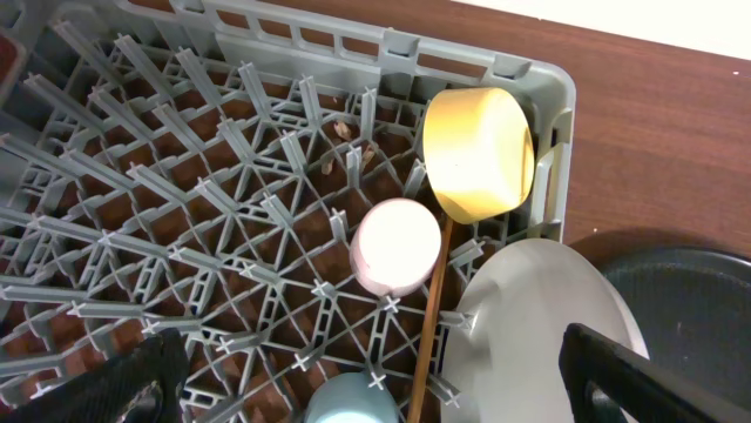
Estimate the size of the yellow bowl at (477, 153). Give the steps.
True size ≈ 10.6 cm
Edge pixels: (469, 88), (487, 218)
Size in pixels = √((487 − 469)² + (218 − 88)²) = 131 px
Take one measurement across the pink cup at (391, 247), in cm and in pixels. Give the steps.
True size ≈ 6.1 cm
Edge pixels: (363, 220), (425, 279)
Size in pixels = √((425 − 363)² + (279 − 220)²) = 86 px
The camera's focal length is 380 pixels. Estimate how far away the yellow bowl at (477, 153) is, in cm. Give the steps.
Distance = focal length × true size / size in pixels = 380 × 10.6 / 131 = 30.7 cm
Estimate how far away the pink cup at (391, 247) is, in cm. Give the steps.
Distance = focal length × true size / size in pixels = 380 × 6.1 / 86 = 27.0 cm
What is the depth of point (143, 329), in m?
0.337
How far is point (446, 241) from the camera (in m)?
0.355
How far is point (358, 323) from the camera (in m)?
0.339
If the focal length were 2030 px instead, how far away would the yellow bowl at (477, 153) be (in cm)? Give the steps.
Distance = focal length × true size / size in pixels = 2030 × 10.6 / 131 = 164.3 cm
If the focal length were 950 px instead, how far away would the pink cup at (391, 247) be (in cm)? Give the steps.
Distance = focal length × true size / size in pixels = 950 × 6.1 / 86 = 67.4 cm
